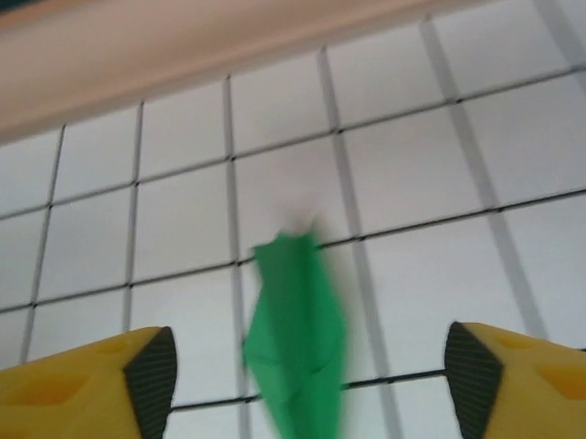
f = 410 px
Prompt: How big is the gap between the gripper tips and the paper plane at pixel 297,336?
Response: roughly 19.6 cm

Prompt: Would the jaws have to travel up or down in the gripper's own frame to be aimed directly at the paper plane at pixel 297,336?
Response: down

